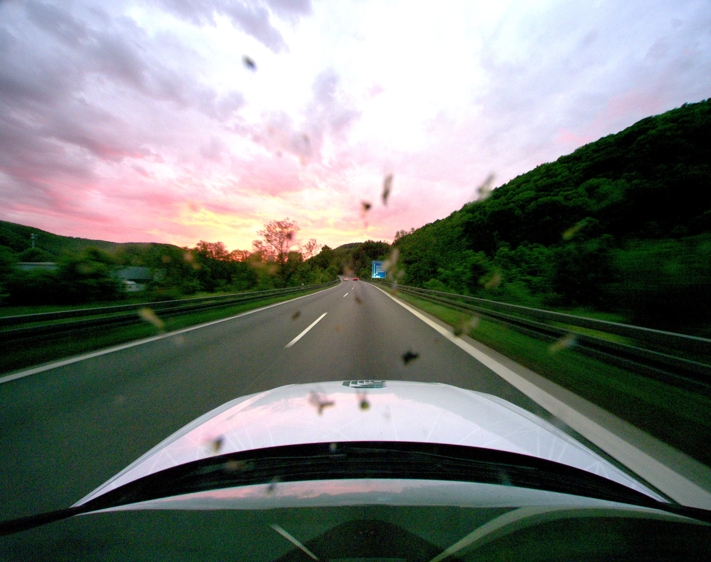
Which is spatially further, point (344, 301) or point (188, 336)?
point (344, 301)

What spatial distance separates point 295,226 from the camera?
48431 mm

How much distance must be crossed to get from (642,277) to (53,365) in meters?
16.2

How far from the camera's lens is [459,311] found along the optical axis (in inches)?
359

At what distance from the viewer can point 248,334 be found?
7.73 meters

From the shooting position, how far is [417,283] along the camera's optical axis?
4127 centimetres

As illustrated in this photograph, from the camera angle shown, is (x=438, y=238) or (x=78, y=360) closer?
(x=78, y=360)

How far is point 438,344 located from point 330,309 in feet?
28.5

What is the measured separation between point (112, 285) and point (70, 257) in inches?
577

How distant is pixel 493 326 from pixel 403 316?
461 centimetres

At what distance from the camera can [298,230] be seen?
49.1 meters

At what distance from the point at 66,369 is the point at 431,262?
43.6 metres

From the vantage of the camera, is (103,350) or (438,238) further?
(438,238)

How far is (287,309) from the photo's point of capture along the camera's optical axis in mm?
14915

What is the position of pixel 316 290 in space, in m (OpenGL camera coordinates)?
(-5.96, -1.46, -35.90)

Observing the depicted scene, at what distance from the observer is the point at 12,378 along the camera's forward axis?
14.4 feet

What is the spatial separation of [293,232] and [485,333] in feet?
158

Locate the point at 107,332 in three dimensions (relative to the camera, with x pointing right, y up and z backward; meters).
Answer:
(-6.73, -1.39, -7.09)

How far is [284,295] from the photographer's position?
75.9ft

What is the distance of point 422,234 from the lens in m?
41.3

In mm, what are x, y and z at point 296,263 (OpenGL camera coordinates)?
(-12121, 2917, -50002)

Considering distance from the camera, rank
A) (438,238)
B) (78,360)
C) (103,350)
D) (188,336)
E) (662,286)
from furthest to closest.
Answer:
(438,238) → (662,286) → (188,336) → (103,350) → (78,360)

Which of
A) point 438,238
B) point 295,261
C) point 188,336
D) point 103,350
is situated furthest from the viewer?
point 295,261
